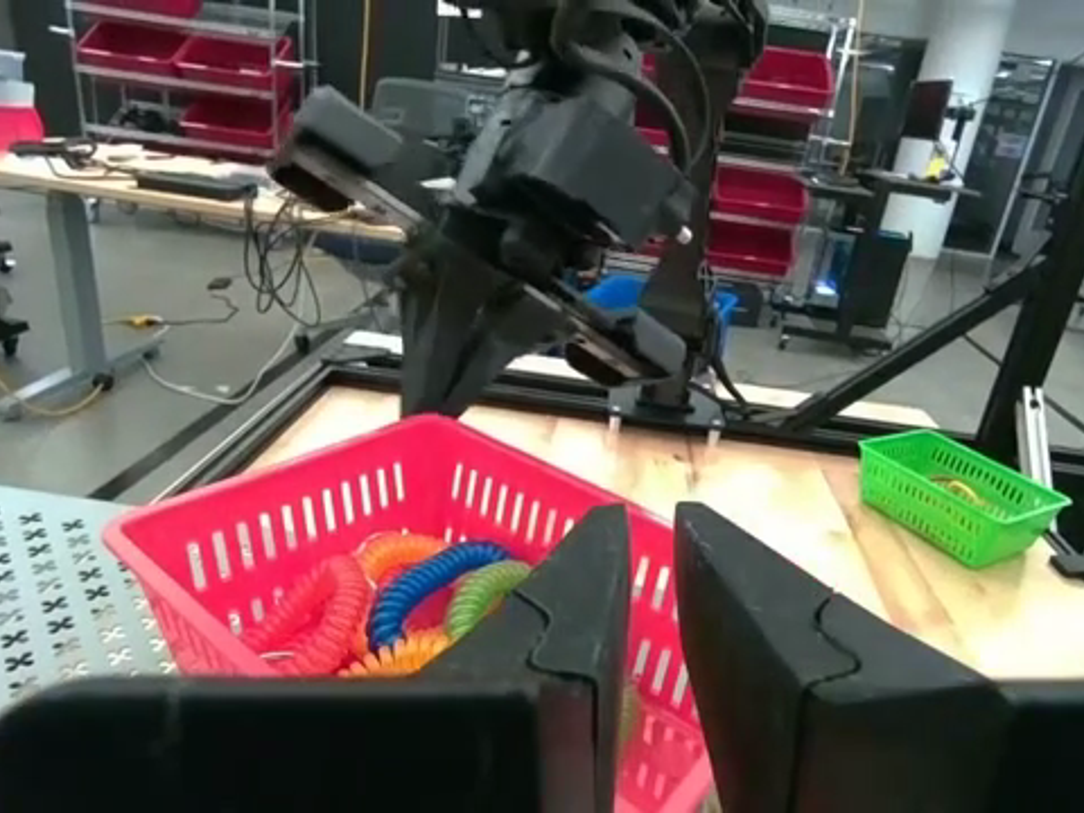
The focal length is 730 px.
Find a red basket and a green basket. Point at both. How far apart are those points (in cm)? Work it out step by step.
Red basket: at (118, 46), depth ≈ 403.5 cm
Green basket: at (981, 531), depth ≈ 60.0 cm
Difference across the image ≈ 364.3 cm
Depth difference = 403.5 - 60.0 = 343.5 cm
Total distance = √(difference across the image² + depth difference²) = √(364.3² + 343.5²) = 500.7 cm
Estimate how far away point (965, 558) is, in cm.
61.5
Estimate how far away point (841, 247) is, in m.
3.891
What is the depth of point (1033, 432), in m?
0.736
